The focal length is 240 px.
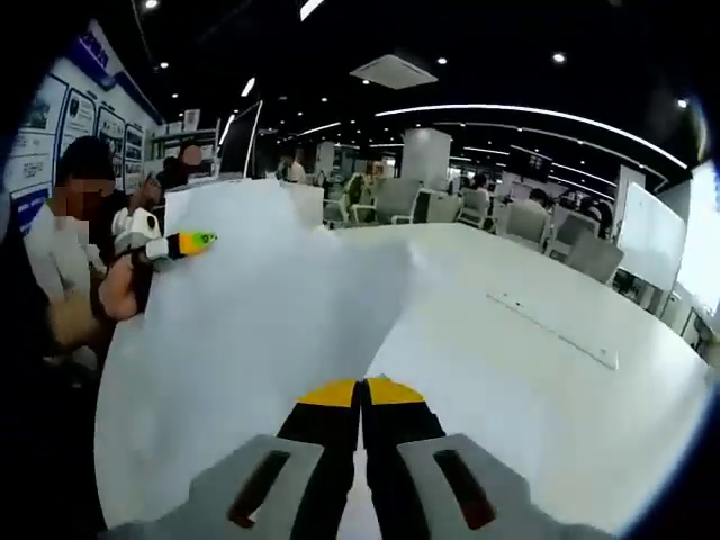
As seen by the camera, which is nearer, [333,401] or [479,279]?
[333,401]

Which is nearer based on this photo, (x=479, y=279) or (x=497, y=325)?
(x=497, y=325)

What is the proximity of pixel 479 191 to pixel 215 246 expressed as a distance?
11.693 feet

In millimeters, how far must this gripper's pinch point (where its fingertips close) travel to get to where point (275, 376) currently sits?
114

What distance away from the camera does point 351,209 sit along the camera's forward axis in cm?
246.7

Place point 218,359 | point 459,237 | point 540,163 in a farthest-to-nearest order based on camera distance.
point 540,163, point 459,237, point 218,359

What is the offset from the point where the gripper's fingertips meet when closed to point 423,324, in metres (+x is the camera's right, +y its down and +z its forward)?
(0.071, 0.012, 0.167)

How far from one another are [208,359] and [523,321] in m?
0.43

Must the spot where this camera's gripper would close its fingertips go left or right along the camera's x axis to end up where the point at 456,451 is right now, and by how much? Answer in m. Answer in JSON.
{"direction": "right", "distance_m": 0.018}

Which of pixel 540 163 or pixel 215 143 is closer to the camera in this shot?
pixel 540 163

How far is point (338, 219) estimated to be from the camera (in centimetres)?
257.7

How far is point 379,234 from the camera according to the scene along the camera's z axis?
0.68 metres

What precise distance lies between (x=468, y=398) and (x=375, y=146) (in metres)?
5.42

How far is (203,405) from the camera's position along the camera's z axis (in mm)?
146

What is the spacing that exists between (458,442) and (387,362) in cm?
17.7

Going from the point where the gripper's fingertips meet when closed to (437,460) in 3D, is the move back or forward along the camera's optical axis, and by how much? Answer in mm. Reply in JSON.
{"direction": "back", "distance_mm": 76}

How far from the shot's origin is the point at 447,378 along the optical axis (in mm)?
209

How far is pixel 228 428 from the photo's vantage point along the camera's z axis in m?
0.13

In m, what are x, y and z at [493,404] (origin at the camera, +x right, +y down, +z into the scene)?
(0.127, 0.126, 0.175)

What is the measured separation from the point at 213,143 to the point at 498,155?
6127 mm

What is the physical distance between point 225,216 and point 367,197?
98.75 inches

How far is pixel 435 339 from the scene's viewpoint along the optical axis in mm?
267

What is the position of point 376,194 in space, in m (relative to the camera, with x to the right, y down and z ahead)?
(0.186, -0.916, 2.651)

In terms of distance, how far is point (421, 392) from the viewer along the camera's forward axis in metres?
0.19

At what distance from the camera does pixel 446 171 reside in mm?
5273

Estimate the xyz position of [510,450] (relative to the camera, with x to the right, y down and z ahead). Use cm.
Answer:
(12.5, 14.9, 12.5)

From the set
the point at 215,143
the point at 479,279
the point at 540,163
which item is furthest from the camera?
the point at 215,143
